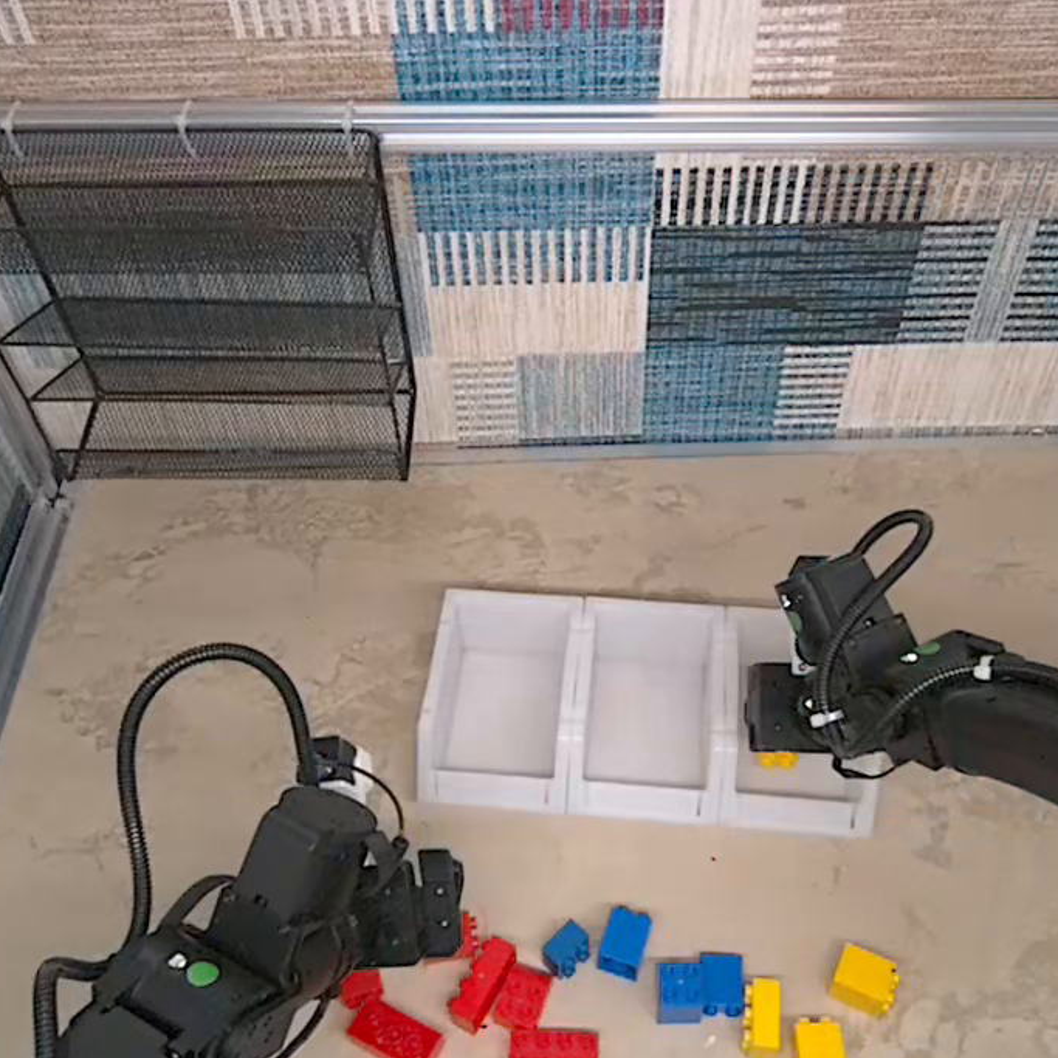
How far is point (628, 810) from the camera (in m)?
0.936
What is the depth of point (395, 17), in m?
0.907
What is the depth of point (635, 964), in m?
0.875
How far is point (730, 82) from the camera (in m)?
0.961
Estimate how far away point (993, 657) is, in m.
0.672
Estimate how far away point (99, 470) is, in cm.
123.7
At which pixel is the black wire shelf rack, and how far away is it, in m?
(161, 304), 1.113 m
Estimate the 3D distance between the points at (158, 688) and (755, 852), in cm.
50.3
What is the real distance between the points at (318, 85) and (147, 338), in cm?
33.0
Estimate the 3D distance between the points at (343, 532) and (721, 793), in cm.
47.4
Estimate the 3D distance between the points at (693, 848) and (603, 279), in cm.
52.9
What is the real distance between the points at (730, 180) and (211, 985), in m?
0.780
